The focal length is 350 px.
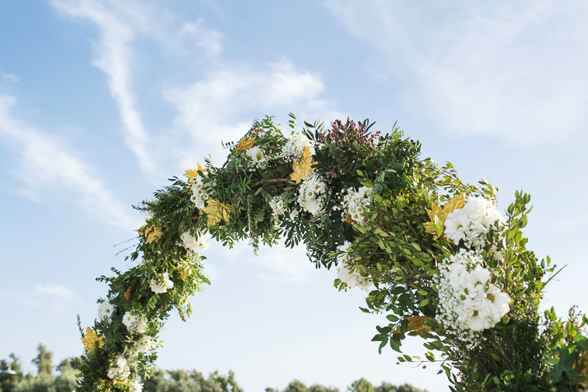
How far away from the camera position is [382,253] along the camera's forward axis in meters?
1.97

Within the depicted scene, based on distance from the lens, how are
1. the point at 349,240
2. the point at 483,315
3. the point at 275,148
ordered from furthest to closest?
the point at 275,148, the point at 349,240, the point at 483,315

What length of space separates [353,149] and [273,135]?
32.4 inches

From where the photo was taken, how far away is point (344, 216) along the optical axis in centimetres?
228

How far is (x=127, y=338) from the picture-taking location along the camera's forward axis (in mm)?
3805

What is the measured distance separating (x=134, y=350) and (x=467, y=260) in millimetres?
3706

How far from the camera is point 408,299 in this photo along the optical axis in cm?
181

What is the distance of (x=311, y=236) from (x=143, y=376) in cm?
318

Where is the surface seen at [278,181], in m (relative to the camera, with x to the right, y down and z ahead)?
(-0.12, -0.11, 2.74)

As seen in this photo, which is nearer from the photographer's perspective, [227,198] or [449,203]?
[449,203]

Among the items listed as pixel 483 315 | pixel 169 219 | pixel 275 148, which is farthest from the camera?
pixel 169 219

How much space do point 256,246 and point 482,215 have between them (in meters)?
1.84

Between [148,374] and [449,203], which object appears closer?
[449,203]

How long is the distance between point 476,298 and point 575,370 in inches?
15.0

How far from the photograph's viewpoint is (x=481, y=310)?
4.87 feet

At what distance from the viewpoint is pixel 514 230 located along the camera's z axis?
1.60 m

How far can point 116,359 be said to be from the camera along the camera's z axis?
3809 millimetres

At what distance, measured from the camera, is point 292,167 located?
2.71 metres

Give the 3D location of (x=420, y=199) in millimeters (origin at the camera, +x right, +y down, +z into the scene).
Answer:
(702, 21, 1963)

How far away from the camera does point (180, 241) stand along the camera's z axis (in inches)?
145

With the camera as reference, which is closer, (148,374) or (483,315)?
(483,315)

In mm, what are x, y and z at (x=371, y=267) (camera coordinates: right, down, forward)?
(438, 401, 1993)

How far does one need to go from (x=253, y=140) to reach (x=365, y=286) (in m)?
1.48
